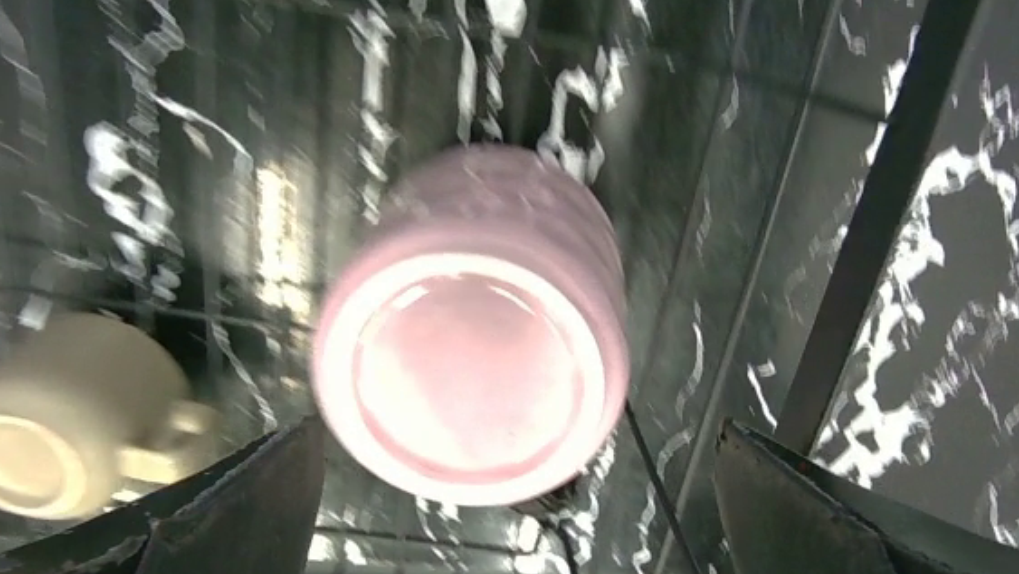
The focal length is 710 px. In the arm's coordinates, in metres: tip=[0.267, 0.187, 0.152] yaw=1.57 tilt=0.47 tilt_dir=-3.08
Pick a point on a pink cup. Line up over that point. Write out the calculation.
Pink cup: at (473, 348)
Spot straight below the gripper: (519, 375)
Error right in the picture ≈ -0.011 m
Error up in the picture ≈ 0.008 m
Picture right, in the arm's axes = (cos(yaw), sin(yaw)) = (cos(1.57), sin(1.57)) = (0.001, 1.000)
Picture up, in the arm's axes = (-sin(yaw), cos(yaw)) = (-1.000, 0.001)
Move = error right * picture right + error up * picture up = -0.011 * (0.001, 1.000) + 0.008 * (-1.000, 0.001) = (-0.008, -0.011) m
Target = tip + move = (0.267, 0.187) + (-0.008, -0.011) = (0.259, 0.176) m
Length of the move = sqrt((-0.008)^2 + (-0.011)^2) = 0.014 m
Already lined up (within 0.02 m)? 0.014 < 0.02, so yes
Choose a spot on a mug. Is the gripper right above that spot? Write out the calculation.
Mug: at (87, 408)
Spot straight below the gripper: (519, 375)
Error right in the picture ≈ -0.146 m
Error up in the picture ≈ -0.033 m
Picture right, in the arm's axes = (cos(yaw), sin(yaw)) = (cos(1.57), sin(1.57)) = (0.001, 1.000)
Picture up, in the arm's axes = (-sin(yaw), cos(yaw)) = (-1.000, 0.001)
Move = error right * picture right + error up * picture up = -0.146 * (0.001, 1.000) + (-0.033) * (-1.000, 0.001) = (0.033, -0.146) m
Target = tip + move = (0.267, 0.187) + (0.033, -0.146) = (0.300, 0.041) m
Length of the move = sqrt(0.033^2 + (-0.146)^2) = 0.150 m
Lined up (within 0.02 m)? 0.150 >= 0.02, so no
